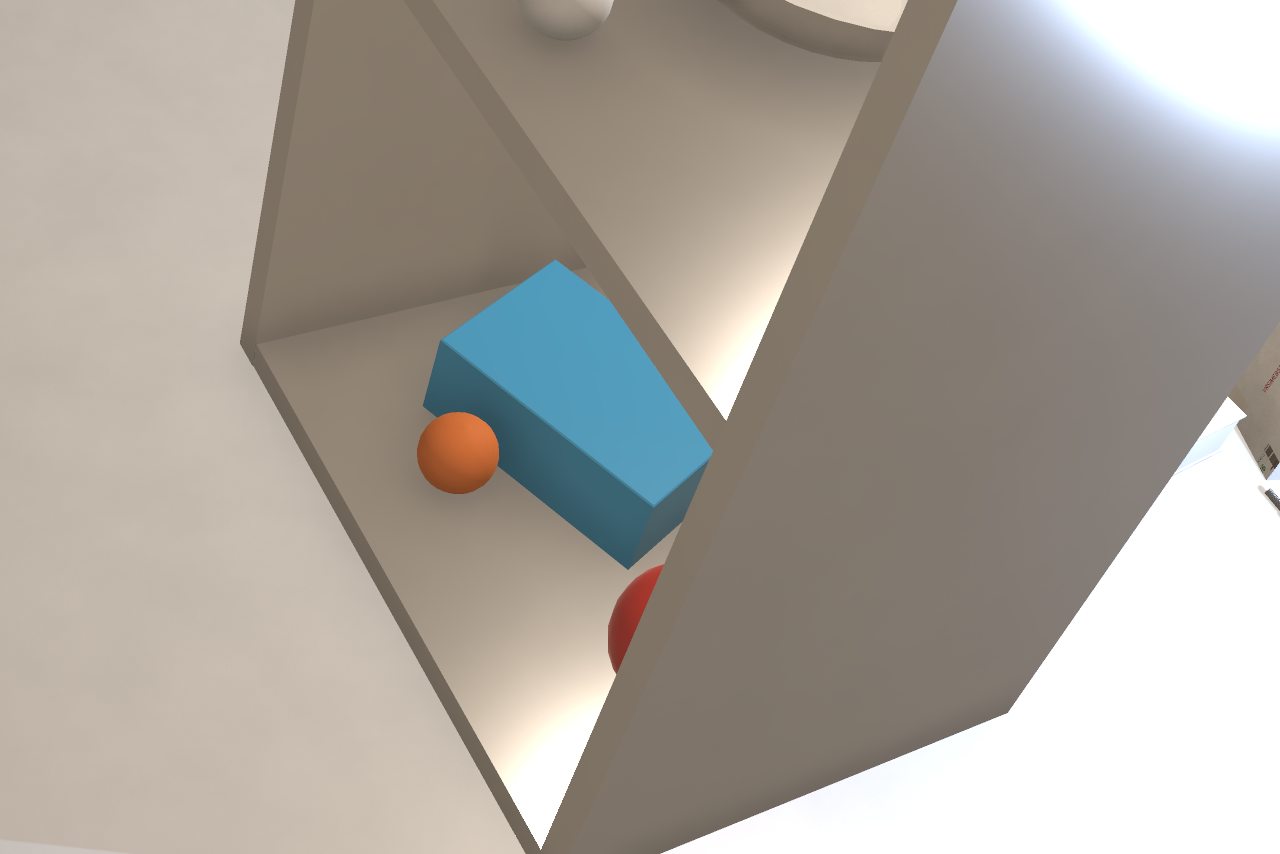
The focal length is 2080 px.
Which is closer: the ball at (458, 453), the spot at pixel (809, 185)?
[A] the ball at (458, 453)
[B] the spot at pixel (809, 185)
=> B
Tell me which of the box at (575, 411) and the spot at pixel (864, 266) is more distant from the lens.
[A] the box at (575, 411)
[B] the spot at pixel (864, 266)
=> A
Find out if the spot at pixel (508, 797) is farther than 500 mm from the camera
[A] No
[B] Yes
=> B
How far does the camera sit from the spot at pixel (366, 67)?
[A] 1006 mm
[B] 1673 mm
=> A
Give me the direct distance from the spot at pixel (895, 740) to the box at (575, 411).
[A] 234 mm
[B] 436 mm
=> A
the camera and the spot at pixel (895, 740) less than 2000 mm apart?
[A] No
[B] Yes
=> B
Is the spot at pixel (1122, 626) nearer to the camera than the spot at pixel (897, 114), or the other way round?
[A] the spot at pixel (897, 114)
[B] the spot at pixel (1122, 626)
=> A
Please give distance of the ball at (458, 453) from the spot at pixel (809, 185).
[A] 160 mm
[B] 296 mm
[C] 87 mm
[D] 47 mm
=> B
